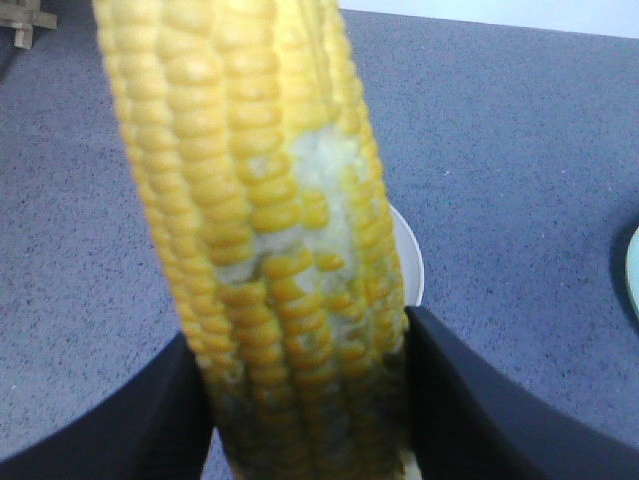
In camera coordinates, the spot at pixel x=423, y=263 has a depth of 45.6 cm.
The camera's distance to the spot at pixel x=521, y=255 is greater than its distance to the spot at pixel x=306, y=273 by 38.1 cm.
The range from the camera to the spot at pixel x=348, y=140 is 8.3 cm.
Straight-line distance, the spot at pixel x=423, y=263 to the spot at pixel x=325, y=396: 38.1 cm.
